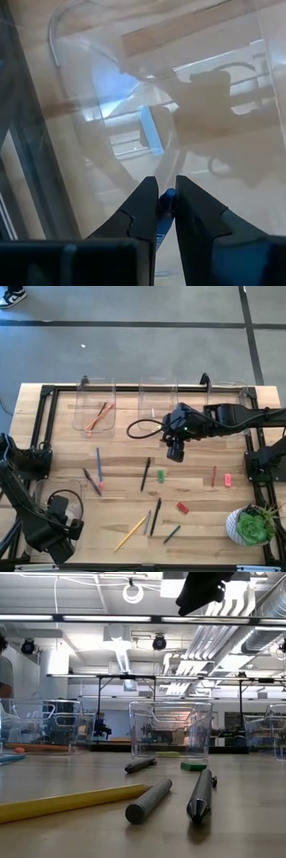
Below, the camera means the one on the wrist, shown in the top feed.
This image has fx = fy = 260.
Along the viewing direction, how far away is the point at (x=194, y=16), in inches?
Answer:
Its depth is about 6.9 in.
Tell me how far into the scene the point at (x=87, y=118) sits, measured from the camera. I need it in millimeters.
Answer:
Maybe 211 mm.
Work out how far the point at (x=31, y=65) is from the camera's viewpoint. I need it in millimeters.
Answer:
Maybe 214 mm.
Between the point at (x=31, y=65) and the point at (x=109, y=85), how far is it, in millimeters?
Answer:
About 71 mm.
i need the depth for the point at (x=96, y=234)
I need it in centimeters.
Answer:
I'd estimate 6.1 cm.
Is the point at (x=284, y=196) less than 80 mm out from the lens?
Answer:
No.
